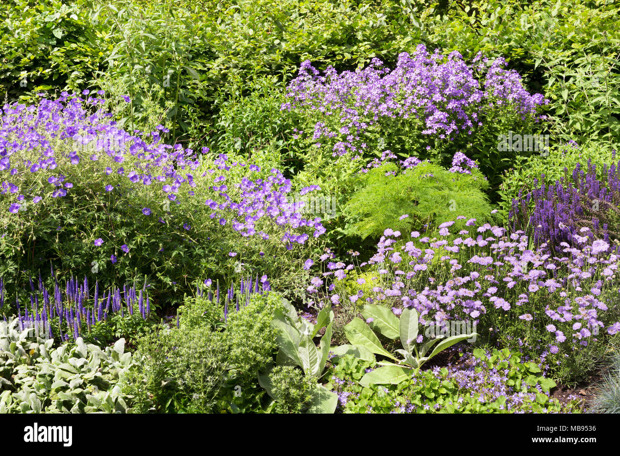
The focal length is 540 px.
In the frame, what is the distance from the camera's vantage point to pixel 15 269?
3.68m

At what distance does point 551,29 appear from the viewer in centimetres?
655

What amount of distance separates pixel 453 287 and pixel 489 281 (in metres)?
0.24

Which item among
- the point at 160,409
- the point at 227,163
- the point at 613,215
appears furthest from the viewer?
the point at 227,163

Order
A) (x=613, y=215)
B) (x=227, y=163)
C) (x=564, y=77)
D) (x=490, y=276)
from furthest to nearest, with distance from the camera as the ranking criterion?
(x=564, y=77), (x=227, y=163), (x=613, y=215), (x=490, y=276)

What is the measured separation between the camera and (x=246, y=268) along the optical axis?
401 centimetres

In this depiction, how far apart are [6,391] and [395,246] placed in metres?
2.76

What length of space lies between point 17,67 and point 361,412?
6523mm

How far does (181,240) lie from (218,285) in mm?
671

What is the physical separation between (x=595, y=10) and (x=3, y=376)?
7710 millimetres

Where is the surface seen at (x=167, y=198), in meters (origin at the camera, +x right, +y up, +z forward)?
(-1.03, 0.21, 3.88)

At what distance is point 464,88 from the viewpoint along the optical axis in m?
5.57

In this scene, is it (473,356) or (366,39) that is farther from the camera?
(366,39)

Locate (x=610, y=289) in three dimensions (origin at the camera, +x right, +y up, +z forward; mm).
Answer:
(1990, -406, 3561)

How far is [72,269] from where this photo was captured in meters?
3.73

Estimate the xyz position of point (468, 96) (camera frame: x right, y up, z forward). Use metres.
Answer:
(1.63, 1.36, 5.55)

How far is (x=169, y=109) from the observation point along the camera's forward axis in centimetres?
571

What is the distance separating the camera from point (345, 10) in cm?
739

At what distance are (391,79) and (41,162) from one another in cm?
360

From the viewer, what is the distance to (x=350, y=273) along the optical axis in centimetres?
422

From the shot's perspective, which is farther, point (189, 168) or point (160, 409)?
point (189, 168)

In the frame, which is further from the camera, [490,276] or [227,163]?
[227,163]
